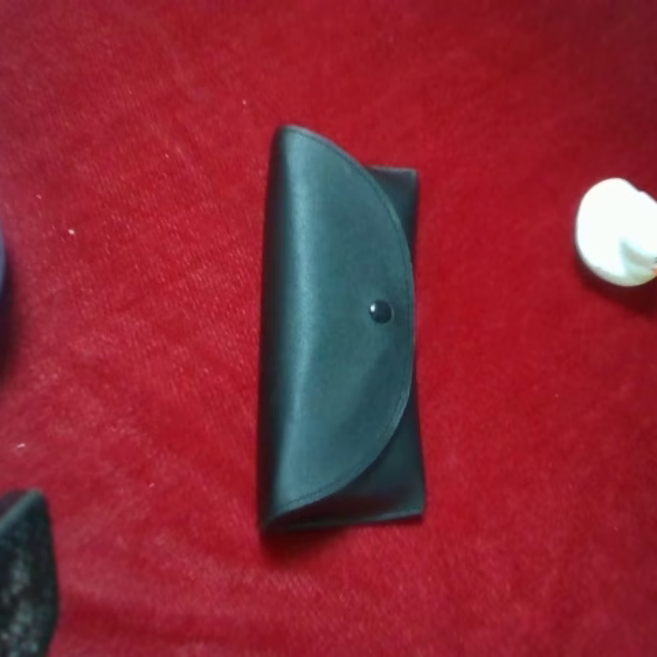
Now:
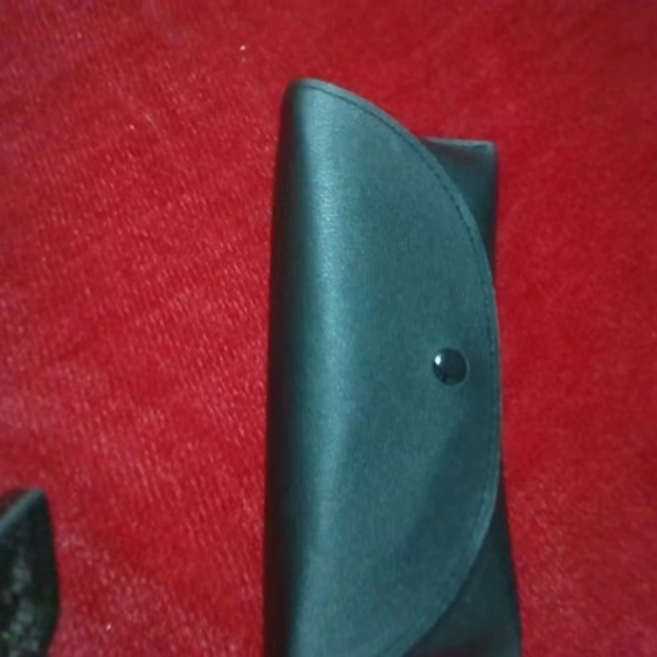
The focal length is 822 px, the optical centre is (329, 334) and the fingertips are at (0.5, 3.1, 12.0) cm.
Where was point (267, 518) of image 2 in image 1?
[259, 415]
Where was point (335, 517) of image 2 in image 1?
[304, 401]
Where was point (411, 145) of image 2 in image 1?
[357, 169]
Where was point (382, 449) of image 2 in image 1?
[335, 362]
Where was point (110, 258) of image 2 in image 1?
[151, 244]
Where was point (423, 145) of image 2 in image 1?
[366, 170]
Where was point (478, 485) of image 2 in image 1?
[397, 387]
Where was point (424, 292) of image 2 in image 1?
[365, 263]
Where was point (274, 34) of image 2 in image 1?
[266, 94]
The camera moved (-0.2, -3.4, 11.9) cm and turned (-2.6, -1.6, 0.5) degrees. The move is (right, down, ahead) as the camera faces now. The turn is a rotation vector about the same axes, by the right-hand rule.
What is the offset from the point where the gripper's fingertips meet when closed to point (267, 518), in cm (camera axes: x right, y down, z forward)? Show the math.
Match in image 1: (259, 415)
Lens distortion: small
Corrected for the turn = (259, 415) rotated by (2.6, 1.6, -0.5) degrees = (283, 378)
Disparity in y = 378 - 518 = -140 px
Pixels from centre = 378 - 334 = 44 px
Depth = (focal length * move down - pixels from centre * move ahead) / disparity = (822 * (-3.4) - 44 * 11.9) / (-140) = (-2794.8 - 523.6) / (-140) = -3318.4 / (-140) = 23.7 cm
Right of the camera = (x - centre x) * depth / focal length = (267 - 329) * 23.7 / 822 = -1.8 cm
Down from the camera = (y - centre y) * depth / focal length = (518 - 334) * 23.7 / 822 = 5.3 cm
From the fingertips = (right, down, depth) - fingertips = (-1.8, 5.3, 23.7) - (0.5, 3.1, 12.0) = (-2.3, 2.2, 11.7) cm
Between the fingers? no
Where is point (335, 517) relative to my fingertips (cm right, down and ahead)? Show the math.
Match in image 1: (304, 401)
Lens distortion: small
Corrected for the turn = (304, 401) rotated by (2.6, 1.6, -0.5) degrees = (327, 364)
Disparity in y = 364 - 517 = -153 px
Pixels from centre = 364 - 334 = 30 px
Depth = (focal length * move down - pixels from centre * move ahead) / disparity = (822 * (-3.4) - 30 * 11.9) / (-153) = (-2794.8 - 357) / (-153) = -3151.8 / (-153) = 20.6 cm
Right of the camera = (x - centre x) * depth / focal length = (335 - 329) * 20.6 / 822 = 0.2 cm
Down from the camera = (y - centre y) * depth / focal length = (517 - 334) * 20.6 / 822 = 4.6 cm
From the fingertips = (right, down, depth) - fingertips = (0.2, 4.6, 20.6) - (0.5, 3.1, 12.0) = (-0.3, 1.5, 8.6) cm
Between the fingers? no
